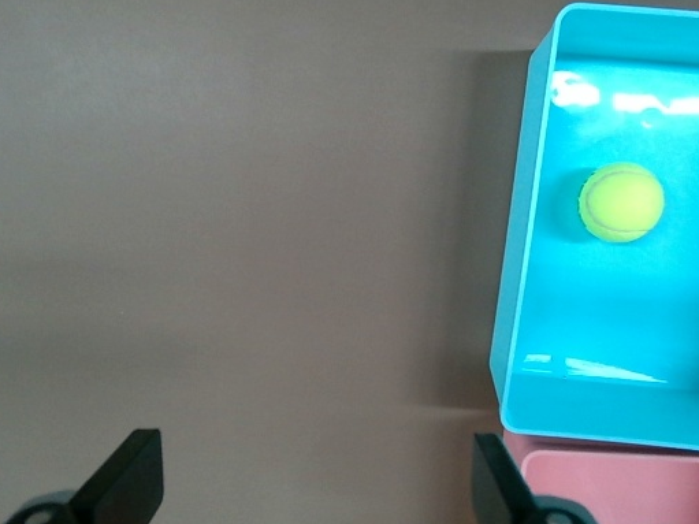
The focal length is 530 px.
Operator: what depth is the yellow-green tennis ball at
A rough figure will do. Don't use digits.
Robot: Sixteen inches.
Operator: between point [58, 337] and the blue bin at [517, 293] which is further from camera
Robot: Point [58, 337].
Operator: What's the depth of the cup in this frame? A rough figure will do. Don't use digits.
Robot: No cup in view.
